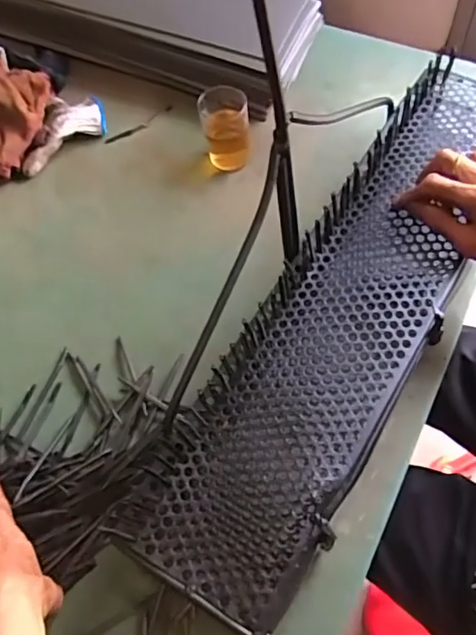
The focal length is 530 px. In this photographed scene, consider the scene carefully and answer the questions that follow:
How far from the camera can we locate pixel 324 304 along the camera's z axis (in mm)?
490

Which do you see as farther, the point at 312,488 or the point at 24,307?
the point at 24,307

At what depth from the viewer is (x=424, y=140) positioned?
575mm

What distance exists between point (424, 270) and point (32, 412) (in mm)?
418

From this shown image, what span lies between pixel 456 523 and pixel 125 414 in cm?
35.3

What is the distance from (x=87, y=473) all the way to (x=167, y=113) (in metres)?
0.503

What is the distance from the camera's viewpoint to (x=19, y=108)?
70.0cm

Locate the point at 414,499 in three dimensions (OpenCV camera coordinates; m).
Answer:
(0.187, 0.192, 0.545)

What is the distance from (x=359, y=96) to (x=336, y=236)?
1.191 feet

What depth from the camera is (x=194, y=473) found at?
1.450 feet

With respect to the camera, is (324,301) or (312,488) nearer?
(312,488)

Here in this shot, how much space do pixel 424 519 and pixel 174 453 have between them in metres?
0.273

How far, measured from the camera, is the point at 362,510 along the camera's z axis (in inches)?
18.74

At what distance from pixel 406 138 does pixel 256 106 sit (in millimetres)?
234

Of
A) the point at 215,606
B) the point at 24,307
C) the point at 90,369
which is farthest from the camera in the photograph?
the point at 24,307

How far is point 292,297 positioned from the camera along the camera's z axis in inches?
19.78

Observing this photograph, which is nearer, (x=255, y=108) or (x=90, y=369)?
(x=90, y=369)

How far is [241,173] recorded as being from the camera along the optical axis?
67.3 centimetres

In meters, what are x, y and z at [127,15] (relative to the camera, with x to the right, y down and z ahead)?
(-0.187, -0.517, 0.955)

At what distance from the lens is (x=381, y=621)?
0.892 metres

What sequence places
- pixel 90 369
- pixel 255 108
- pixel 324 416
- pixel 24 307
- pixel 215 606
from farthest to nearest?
pixel 255 108 > pixel 24 307 > pixel 90 369 > pixel 324 416 > pixel 215 606

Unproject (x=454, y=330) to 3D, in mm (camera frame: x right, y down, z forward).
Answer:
(229, 14, 550)

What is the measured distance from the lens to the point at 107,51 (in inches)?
31.50
